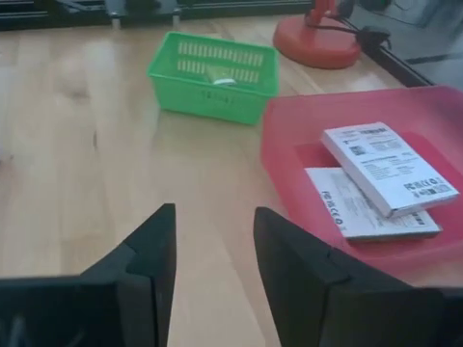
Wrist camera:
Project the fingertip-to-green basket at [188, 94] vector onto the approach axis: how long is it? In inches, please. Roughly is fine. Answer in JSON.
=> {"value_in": 11}
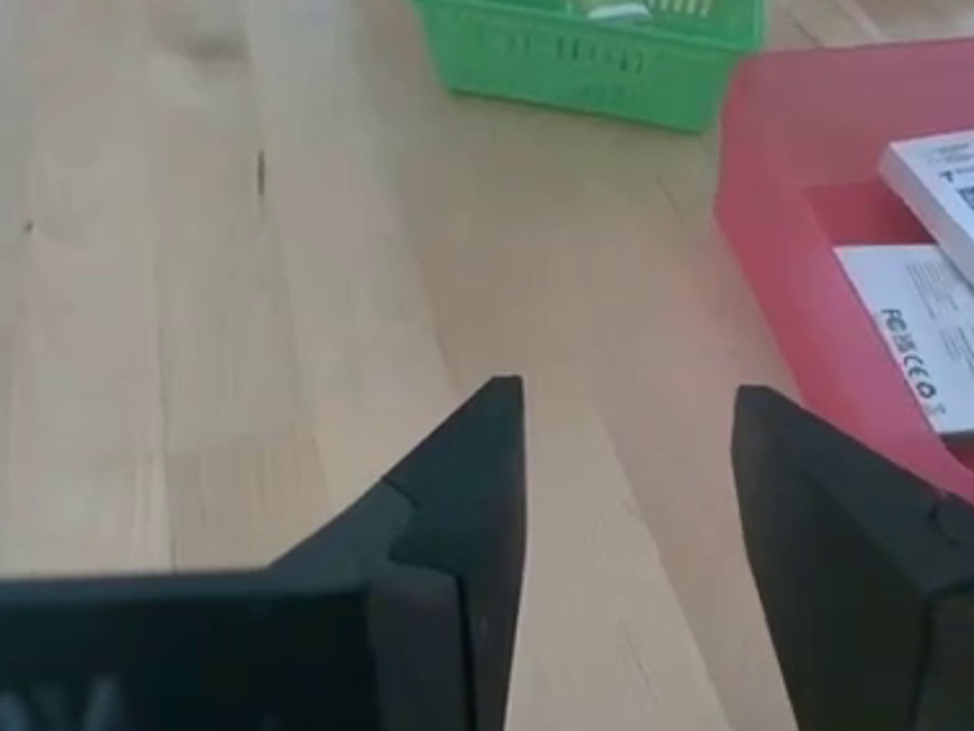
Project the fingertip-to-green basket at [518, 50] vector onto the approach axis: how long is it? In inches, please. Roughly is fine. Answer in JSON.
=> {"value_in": 11}
